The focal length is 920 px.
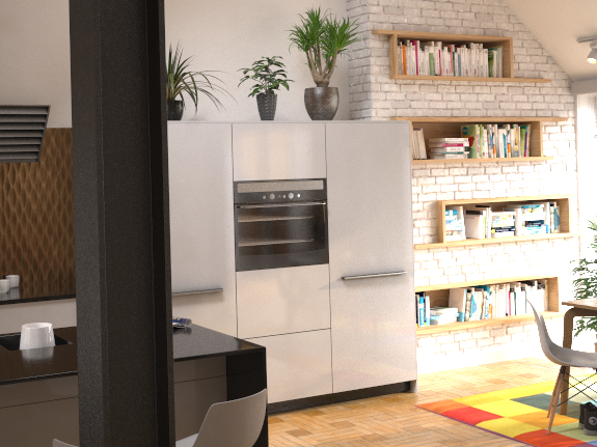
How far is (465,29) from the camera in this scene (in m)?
7.76

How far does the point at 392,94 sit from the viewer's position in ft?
24.2

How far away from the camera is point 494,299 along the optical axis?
26.5ft

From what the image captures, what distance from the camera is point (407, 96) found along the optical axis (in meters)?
7.45

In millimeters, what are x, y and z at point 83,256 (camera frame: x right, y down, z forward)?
(-391, 61, 1657)

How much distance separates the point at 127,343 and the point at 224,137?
174 inches

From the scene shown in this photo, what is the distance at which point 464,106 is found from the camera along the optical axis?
306 inches

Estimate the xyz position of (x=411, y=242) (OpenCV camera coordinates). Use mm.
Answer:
(822, 131, 6891)

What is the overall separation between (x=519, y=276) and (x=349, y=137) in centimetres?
242

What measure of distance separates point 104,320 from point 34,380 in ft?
6.73

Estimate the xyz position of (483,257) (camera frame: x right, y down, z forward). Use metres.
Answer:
(1.54, 0.28, 7.94)

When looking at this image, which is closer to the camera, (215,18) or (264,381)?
(264,381)

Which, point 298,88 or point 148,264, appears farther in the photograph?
point 298,88

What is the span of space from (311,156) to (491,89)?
2.28 m

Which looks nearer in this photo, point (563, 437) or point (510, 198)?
point (563, 437)

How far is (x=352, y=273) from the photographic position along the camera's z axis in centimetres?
662

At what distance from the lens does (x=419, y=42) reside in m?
7.84

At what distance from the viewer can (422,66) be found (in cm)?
757

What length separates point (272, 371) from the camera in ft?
20.7

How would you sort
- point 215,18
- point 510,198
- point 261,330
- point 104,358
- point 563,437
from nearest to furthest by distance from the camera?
point 104,358 < point 563,437 < point 261,330 < point 215,18 < point 510,198

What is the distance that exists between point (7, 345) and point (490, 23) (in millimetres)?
5187

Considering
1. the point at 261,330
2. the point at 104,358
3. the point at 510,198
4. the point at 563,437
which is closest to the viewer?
the point at 104,358

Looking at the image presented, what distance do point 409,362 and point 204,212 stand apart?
202 cm
